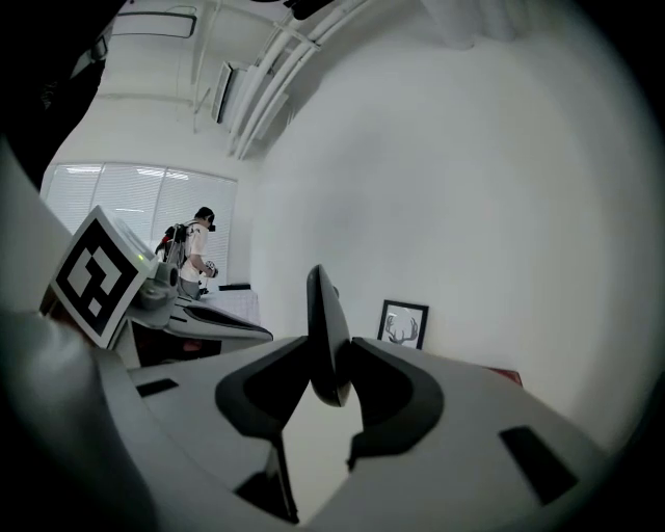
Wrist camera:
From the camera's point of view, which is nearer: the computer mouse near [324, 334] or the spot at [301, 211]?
the computer mouse near [324, 334]

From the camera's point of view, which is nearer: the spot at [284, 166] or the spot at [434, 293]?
the spot at [434, 293]

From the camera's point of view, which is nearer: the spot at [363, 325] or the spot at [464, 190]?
the spot at [464, 190]

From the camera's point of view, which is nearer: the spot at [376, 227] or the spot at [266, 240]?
the spot at [376, 227]

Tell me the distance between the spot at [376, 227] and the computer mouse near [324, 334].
about 51.1 centimeters

